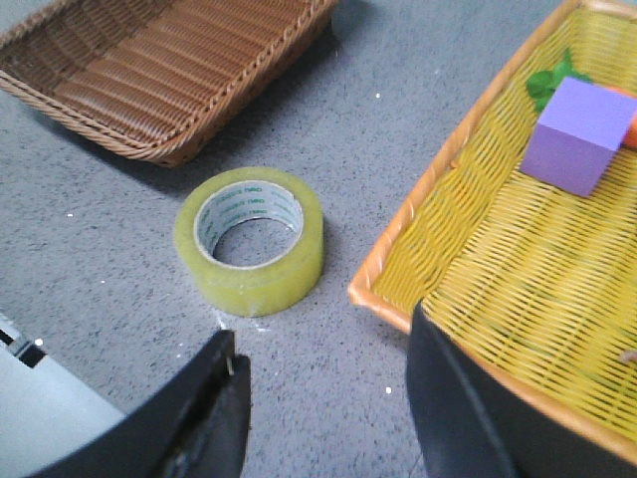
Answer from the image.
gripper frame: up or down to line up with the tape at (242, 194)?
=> You'd move down.
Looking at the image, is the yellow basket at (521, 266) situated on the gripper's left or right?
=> Looks like right.
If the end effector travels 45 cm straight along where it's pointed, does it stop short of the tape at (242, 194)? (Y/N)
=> N
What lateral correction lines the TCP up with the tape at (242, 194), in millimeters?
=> That's 64 mm left.
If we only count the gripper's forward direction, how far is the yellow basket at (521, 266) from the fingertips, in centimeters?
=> 24.3 cm in the pointing direction.
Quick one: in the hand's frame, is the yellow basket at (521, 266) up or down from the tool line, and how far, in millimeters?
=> Go 88 mm down.
